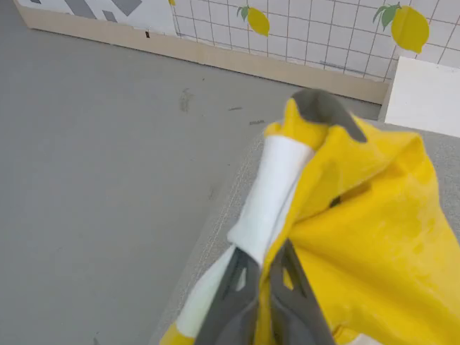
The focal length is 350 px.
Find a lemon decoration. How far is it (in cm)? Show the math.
Location: (257, 22)
Edge pixels: (243, 7), (268, 32)
Apparent span = √((268 − 243)² + (32 − 7)²) = 35 px
Real span ≈ 7.8 cm
Distance from the camera = focal length × real span ÷ apparent span = 350 × 7.8 ÷ 35 = 78.0 cm
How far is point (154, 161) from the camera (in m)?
0.81
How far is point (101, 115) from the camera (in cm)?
89.3
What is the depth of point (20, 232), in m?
0.73
